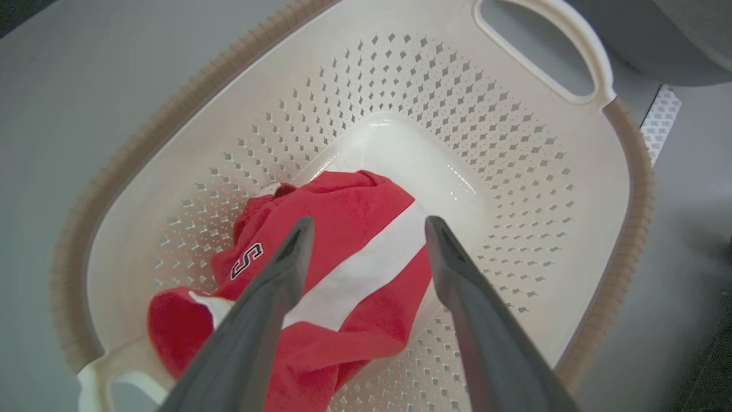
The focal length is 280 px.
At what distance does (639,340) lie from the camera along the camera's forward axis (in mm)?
294

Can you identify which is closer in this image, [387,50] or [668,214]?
[387,50]

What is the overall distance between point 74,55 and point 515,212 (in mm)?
433

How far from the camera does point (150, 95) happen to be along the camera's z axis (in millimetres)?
253

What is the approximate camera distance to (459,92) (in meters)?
0.20

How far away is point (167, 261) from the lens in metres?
0.17

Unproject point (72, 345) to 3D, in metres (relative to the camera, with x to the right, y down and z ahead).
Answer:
(-0.127, 0.054, 0.111)

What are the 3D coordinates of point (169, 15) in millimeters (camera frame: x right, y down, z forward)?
(-203, -209, 269)

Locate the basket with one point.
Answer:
(514, 172)

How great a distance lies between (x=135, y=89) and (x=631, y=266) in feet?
1.32

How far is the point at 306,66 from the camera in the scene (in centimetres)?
17.6

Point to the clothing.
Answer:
[354,205]

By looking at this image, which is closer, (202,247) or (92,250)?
(92,250)

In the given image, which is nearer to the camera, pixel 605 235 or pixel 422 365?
pixel 605 235

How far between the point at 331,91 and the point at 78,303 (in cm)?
19.9

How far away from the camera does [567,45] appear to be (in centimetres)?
34.5

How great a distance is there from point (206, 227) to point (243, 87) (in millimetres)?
99

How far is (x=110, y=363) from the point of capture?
4.80 inches

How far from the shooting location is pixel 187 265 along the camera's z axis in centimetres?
18.6
